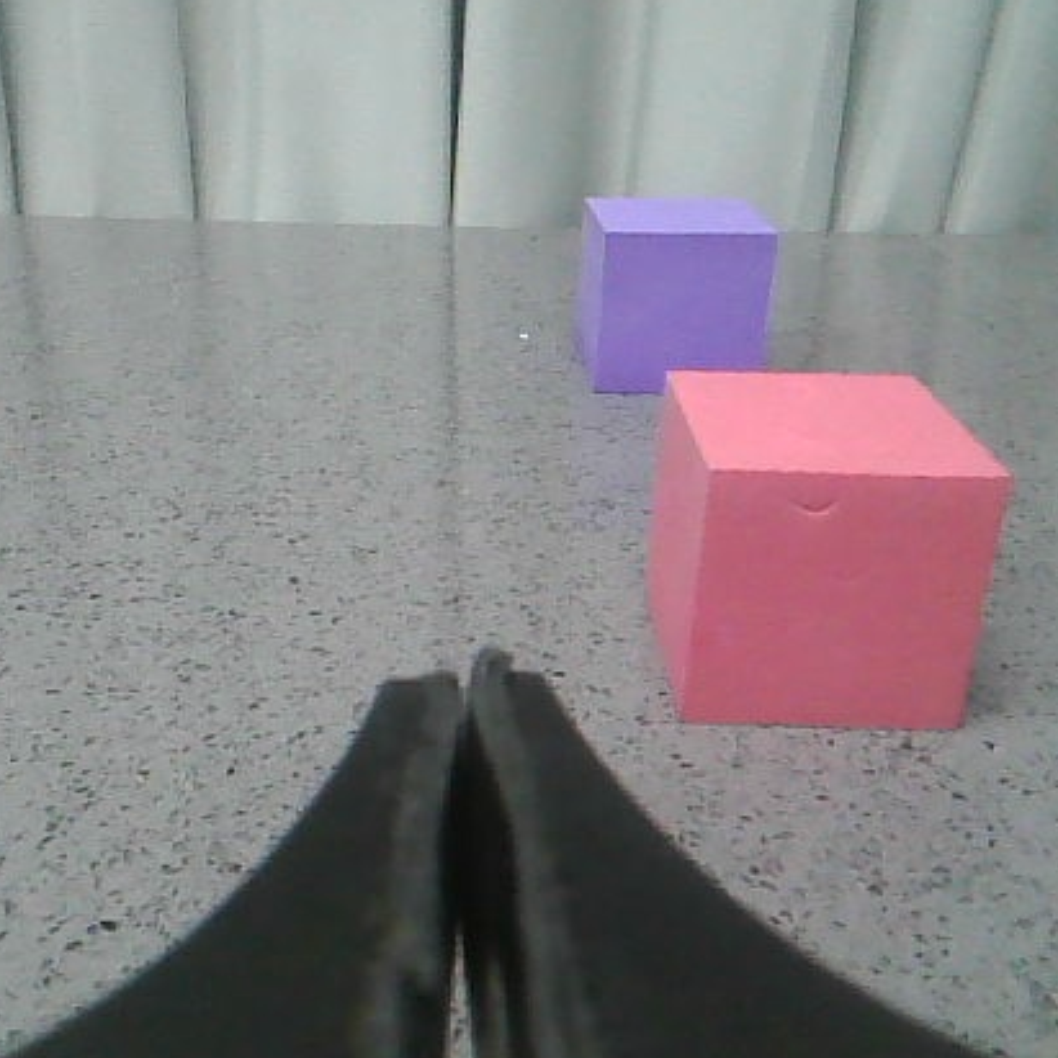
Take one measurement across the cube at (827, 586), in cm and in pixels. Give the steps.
Actual span ≈ 8.1 cm
Edge pixels: (823, 725), (834, 375)
Span in the image = sqrt((834 - 823)^2 + (725 - 375)^2) = 350 px
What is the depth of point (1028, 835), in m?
0.240
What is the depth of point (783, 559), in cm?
25.5
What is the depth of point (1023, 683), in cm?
28.8
